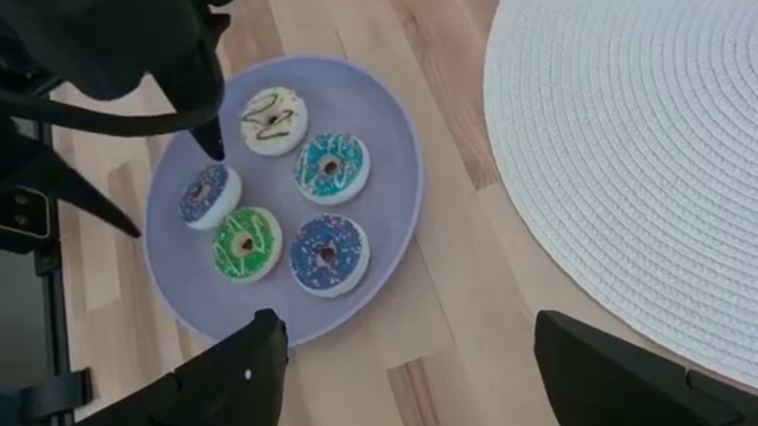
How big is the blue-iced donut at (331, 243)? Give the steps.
True size ≈ 4.7 cm
Edges: (312, 291), (348, 219)
Apparent size = √((348 − 312)² + (291 − 219)²) = 80 px
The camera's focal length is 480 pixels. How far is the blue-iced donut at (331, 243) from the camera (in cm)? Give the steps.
Distance = focal length × true size ÷ apparent size = 480 × 4.7 ÷ 80 = 28.2 cm
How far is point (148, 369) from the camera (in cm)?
32.3
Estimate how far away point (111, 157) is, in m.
0.392
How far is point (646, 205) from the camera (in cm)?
24.9
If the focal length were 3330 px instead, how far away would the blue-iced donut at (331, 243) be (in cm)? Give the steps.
Distance = focal length × true size ÷ apparent size = 3330 × 4.7 ÷ 80 = 195.6 cm
